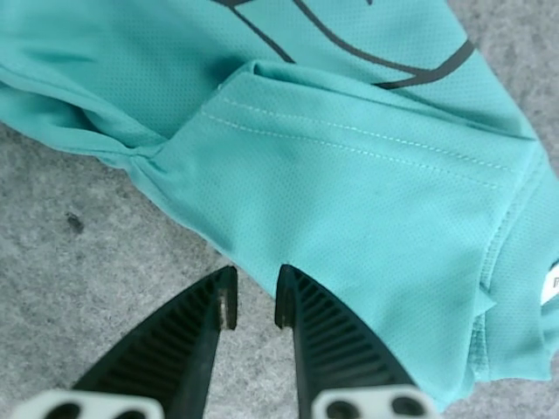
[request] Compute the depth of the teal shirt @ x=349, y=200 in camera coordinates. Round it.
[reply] approximately 13 cm
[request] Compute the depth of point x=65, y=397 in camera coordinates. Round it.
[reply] approximately 7 cm
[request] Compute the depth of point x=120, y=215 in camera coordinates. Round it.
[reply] approximately 15 cm
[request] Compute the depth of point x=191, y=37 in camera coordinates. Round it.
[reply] approximately 13 cm
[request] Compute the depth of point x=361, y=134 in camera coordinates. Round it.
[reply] approximately 13 cm
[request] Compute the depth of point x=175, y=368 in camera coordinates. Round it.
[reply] approximately 8 cm
